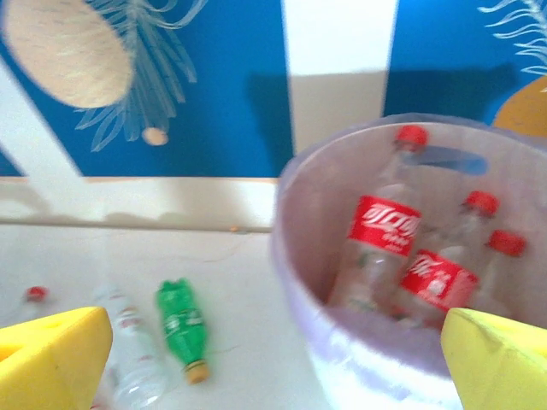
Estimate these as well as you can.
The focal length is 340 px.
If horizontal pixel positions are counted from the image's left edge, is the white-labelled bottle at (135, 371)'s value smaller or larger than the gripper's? smaller
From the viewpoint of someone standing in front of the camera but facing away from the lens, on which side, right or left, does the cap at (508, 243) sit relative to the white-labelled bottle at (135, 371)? right
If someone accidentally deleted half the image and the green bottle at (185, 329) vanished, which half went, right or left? left
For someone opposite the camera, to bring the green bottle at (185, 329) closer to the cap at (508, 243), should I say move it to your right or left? left
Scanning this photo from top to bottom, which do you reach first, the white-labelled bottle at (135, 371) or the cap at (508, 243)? the cap
